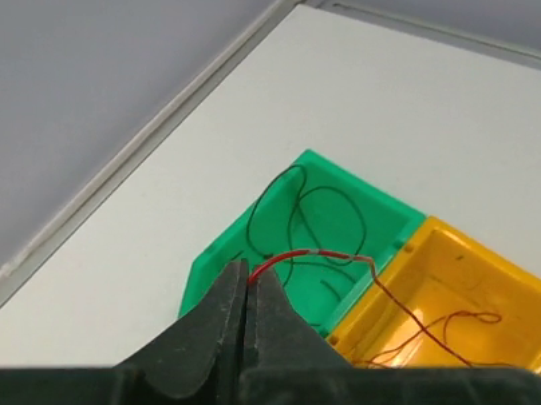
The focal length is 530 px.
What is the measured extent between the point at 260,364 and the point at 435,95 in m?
0.549

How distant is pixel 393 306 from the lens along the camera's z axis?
0.406 metres

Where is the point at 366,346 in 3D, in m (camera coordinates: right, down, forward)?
(0.074, 0.111, 0.400)

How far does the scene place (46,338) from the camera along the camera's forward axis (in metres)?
0.481

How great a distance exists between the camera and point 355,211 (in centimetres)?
43.7

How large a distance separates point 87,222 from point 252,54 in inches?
11.66

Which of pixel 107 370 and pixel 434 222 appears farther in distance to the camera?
pixel 434 222

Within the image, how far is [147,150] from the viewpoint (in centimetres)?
61.3

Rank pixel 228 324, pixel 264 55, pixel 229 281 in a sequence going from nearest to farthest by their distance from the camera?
pixel 228 324
pixel 229 281
pixel 264 55

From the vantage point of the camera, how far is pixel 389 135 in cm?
55.4

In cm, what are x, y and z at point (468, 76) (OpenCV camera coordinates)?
(22.0, -14.0, 58.3)

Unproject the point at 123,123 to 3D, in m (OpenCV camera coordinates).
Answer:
(-0.169, -0.091, 0.608)

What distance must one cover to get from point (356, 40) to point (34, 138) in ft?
1.281

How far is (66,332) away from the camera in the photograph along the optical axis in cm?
48.2

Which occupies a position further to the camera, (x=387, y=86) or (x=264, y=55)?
(x=264, y=55)

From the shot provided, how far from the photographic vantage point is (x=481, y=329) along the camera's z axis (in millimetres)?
413

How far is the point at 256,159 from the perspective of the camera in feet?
1.859

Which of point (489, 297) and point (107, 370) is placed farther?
point (489, 297)

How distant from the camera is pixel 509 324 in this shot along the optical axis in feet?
1.305

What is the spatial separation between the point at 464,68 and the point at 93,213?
0.441m

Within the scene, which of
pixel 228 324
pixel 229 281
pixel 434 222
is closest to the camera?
pixel 228 324

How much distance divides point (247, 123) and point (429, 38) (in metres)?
0.253

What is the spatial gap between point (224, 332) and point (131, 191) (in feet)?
1.636
